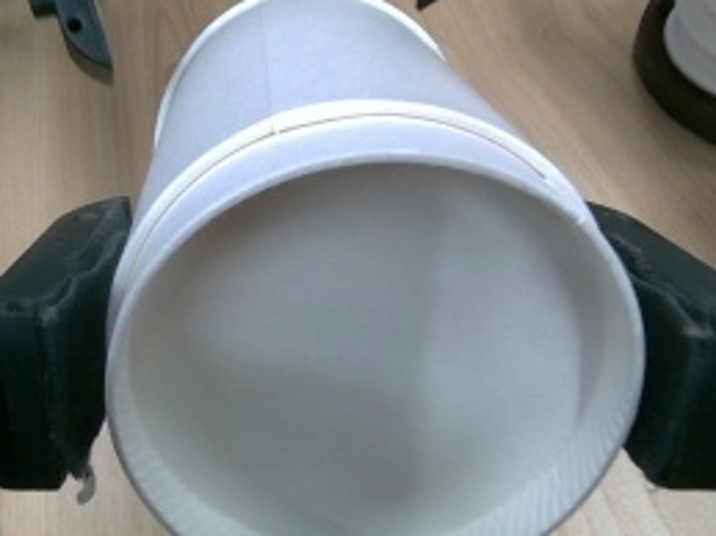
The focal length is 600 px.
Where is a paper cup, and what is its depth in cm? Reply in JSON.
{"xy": [377, 349], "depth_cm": 7.1}
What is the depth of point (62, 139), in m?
0.302
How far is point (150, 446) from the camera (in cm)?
7.4
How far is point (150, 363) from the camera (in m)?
0.071
